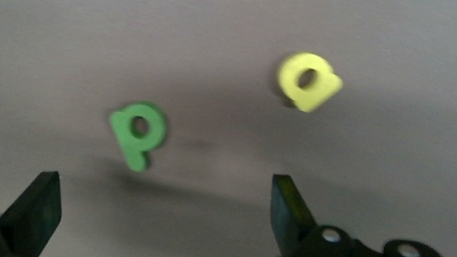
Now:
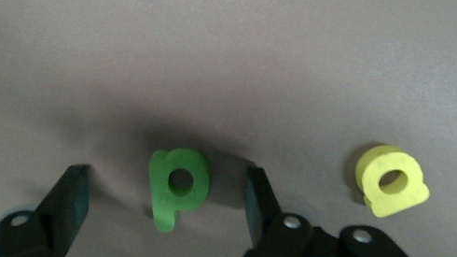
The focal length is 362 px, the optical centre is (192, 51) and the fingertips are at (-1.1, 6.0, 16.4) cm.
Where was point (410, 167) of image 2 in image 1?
[318, 64]
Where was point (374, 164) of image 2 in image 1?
[289, 69]
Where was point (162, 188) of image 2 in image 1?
[126, 136]
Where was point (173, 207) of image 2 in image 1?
[139, 148]
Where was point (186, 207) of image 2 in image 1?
[150, 146]
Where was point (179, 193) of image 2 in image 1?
[140, 136]
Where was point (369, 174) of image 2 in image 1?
[288, 79]
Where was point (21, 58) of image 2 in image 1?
out of view
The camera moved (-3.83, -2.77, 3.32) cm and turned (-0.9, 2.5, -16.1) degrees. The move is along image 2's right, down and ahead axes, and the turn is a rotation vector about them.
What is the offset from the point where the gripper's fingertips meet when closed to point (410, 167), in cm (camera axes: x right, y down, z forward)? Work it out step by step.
Same point in image 1: (318, 64)
Lens distortion: small
Corrected for the turn = (318, 64) rotated by (0.9, -2.5, 16.1) degrees = (293, 90)
Parallax in x = 293 - 410 = -117 px
Pixels from centre = 293 - 192 = 101 px
Depth = (focal length * move right - pixels from centre * move ahead) / parallax = (362 * (-3.83) - 101 * 3.32) / (-117) = (-1386.46 - 335.32) / (-117) = -1721.78 / (-117) = 14.7 cm
Right of the camera ~ 9.0 cm
Down from the camera ~ 4.8 cm
From the fingertips = (right, down, depth) - fingertips = (9.0, 4.8, 14.7) - (-1.1, 6.0, 16.4) = (10.1, -1.2, -1.7) cm
Is that point where the fingertips would close? no
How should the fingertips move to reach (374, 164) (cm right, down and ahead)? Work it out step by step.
Same point in image 1: (289, 69)
Lens distortion: small
Corrected for the turn = (289, 69) rotated by (0.9, -2.5, 16.1) degrees = (264, 87)
Parallax in x = 264 - 374 = -110 px
Pixels from centre = 264 - 192 = 72 px
Depth = (focal length * move right - pixels from centre * move ahead) / parallax = (362 * (-3.83) - 72 * 3.32) / (-110) = (-1386.46 - 239.04) / (-110) = -1625.5 / (-110) = 14.8 cm
Right of the camera = (x - centre x) * depth / focal length = (374 - 192) * 14.8 / 362 = 7.4 cm
Down from the camera = (y - centre y) * depth / focal length = (164 - 51) * 14.8 / 362 = 4.6 cm
From the fingertips = (right, down, depth) - fingertips = (7.4, 4.6, 14.8) - (-1.1, 6.0, 16.4) = (8.5, -1.4, -1.6) cm
Is that point where the fingertips would close? no
